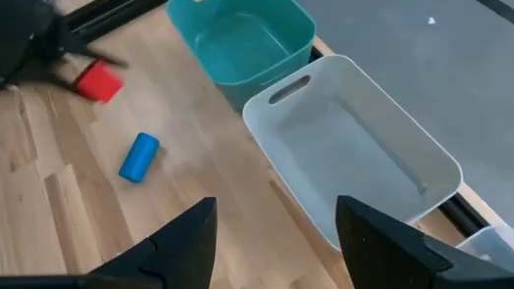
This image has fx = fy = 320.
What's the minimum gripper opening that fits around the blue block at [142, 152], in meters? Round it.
0.03m
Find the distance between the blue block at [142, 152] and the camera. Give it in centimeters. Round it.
41cm
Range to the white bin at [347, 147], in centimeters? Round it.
40cm
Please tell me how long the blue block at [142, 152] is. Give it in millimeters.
63mm
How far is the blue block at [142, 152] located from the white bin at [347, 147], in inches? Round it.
10in
